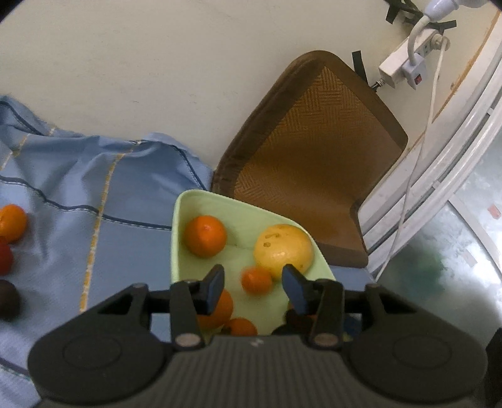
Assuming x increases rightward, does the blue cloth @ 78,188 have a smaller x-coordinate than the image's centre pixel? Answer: yes
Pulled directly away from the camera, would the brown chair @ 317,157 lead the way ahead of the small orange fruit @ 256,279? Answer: yes
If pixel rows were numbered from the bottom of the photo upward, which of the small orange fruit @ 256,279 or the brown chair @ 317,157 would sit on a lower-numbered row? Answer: the small orange fruit
